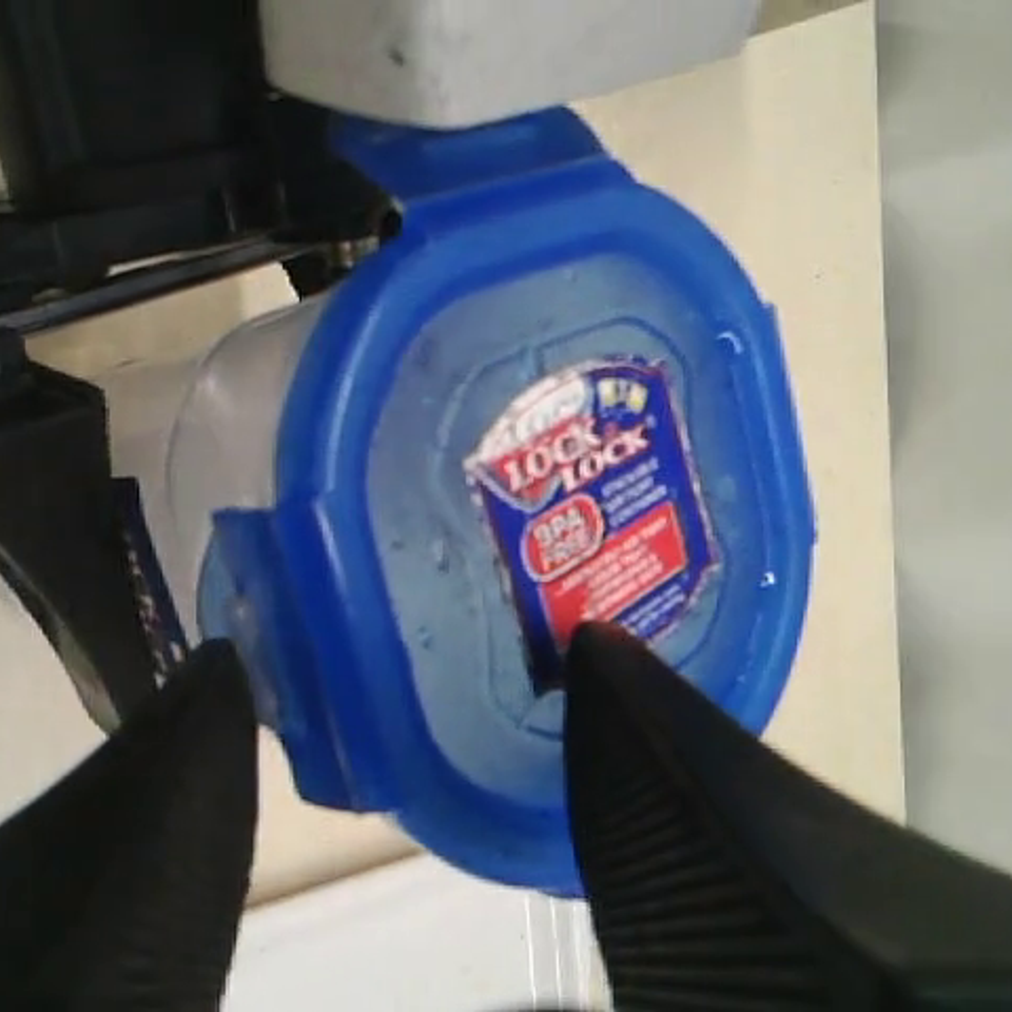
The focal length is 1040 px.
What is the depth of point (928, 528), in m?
0.48
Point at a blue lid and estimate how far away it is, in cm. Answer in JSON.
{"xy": [540, 433], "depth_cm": 11.7}
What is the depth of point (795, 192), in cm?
39.1
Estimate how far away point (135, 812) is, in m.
0.08
